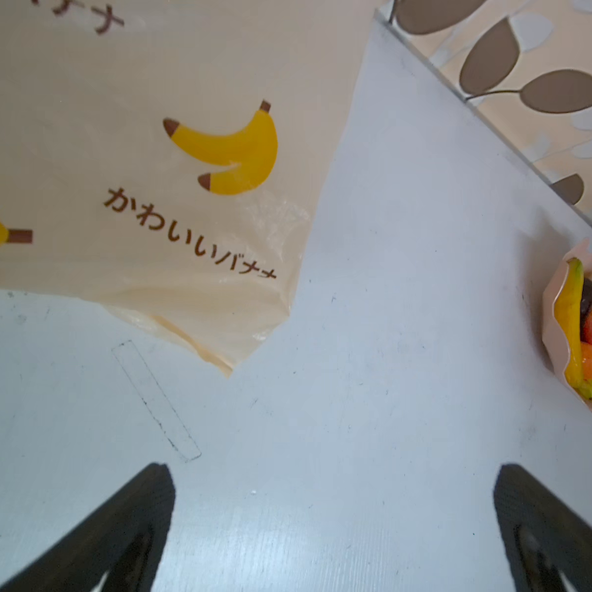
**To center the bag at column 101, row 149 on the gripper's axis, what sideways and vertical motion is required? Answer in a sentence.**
The sideways and vertical offset from the gripper's axis to the bag at column 101, row 149 is 92mm to the left and 78mm up.

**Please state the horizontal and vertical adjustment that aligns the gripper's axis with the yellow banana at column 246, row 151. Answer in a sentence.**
The sideways and vertical offset from the gripper's axis to the yellow banana at column 246, row 151 is 40mm to the left and 75mm up.

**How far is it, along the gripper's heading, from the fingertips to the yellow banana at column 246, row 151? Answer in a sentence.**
In the gripper's forward direction, the gap from the tips to the yellow banana at column 246, row 151 measures 107mm.

